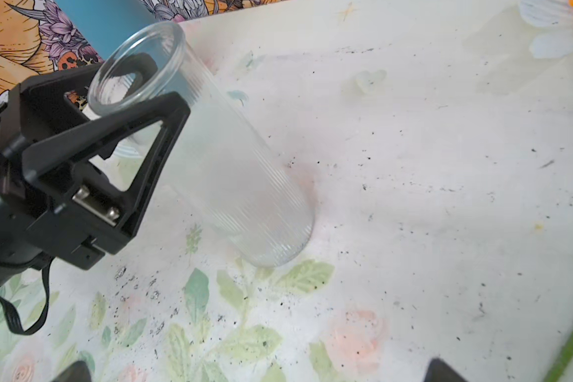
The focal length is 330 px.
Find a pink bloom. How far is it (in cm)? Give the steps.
Position in the image: (356, 337)
Opposite edges: (327, 336), (382, 350)
Span in the image = √((382 − 327)² + (350 − 336)²) = 57 px
Actual span ≈ 4.1 cm
Depth = focal length × actual span / span in the image = 330 × 4.1 / 57 = 23.7 cm
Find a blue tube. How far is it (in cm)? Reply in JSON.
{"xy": [102, 6], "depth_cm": 39.4}
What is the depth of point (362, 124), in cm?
34.9
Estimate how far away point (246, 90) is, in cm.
47.0
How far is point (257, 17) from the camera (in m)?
0.555
